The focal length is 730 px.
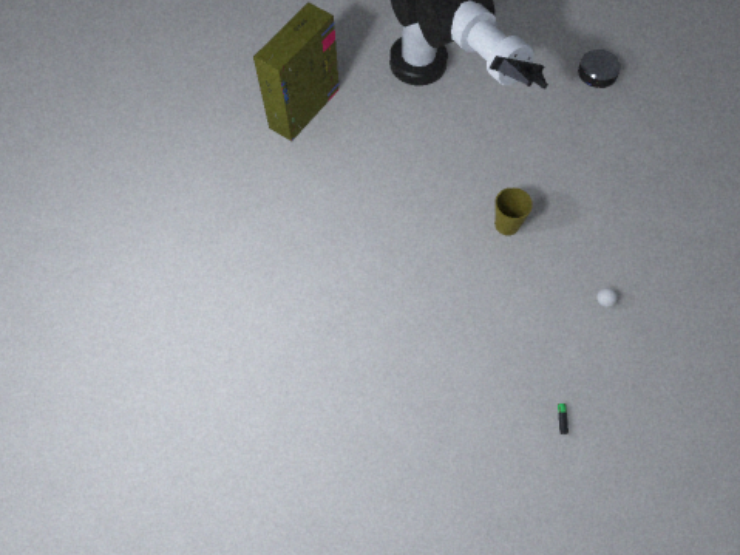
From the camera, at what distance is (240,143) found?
1501mm

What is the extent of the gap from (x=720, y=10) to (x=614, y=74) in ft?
1.202

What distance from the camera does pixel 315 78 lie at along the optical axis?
4.727 feet

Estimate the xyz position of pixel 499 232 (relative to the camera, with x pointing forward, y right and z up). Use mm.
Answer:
(1400, 250, 87)

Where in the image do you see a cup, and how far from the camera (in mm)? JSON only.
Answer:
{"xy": [512, 207], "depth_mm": 1396}

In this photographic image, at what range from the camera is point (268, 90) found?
139.0cm

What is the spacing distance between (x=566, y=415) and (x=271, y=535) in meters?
0.523

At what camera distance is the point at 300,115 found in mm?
1470

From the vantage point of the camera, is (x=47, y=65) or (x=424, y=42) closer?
(x=424, y=42)

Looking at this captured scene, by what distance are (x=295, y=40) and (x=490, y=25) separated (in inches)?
14.70

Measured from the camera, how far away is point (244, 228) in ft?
4.641

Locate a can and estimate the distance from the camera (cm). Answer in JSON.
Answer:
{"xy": [598, 68], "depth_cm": 153.0}

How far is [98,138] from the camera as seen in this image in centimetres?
151.1

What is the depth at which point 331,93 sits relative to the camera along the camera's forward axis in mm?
1535

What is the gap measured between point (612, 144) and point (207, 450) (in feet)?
3.240

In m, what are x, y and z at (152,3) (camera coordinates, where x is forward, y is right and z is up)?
(1.673, -0.498, 0.626)

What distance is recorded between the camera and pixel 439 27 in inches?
46.75

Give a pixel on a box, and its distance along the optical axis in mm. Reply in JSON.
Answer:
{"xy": [298, 70], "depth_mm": 1368}
